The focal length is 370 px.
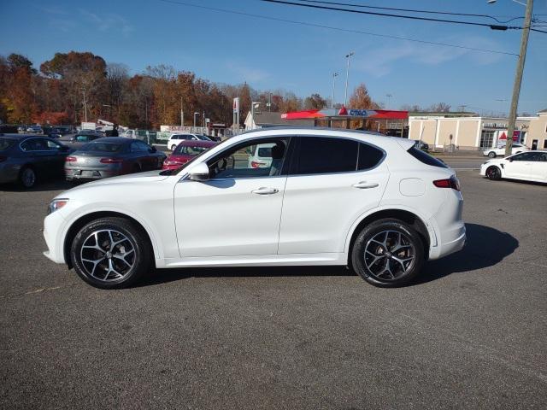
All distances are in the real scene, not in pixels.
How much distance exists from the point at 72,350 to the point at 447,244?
3888 mm

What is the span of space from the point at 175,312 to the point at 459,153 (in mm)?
54698

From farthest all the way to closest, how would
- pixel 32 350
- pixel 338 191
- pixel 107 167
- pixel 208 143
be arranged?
pixel 208 143
pixel 107 167
pixel 338 191
pixel 32 350

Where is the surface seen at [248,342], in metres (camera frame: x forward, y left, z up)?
(3.07, 0.21, -1.14)

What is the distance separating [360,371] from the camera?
2730mm

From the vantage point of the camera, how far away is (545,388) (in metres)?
2.55

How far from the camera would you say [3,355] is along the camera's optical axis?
2.82 m

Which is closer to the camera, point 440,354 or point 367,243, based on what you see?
point 440,354

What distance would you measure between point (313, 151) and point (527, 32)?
20.3 m

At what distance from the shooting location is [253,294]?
13.1 ft

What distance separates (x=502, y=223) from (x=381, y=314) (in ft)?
19.0

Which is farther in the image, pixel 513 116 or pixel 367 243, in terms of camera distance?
pixel 513 116

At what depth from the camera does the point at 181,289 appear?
4082 mm

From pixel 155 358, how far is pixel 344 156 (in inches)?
109

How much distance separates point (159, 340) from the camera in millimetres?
3080

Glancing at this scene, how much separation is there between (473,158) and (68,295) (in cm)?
4235

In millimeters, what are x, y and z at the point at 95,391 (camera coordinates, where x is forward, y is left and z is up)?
(2461, 1176, -1233)

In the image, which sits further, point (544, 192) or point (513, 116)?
point (513, 116)

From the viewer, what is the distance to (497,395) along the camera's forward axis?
2.48 metres

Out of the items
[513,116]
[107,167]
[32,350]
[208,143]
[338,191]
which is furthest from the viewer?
[513,116]

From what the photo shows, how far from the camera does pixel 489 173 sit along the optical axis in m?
17.6

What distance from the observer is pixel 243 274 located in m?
4.52

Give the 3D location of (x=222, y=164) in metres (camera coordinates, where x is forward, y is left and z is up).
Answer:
(4.27, 0.58, 0.47)
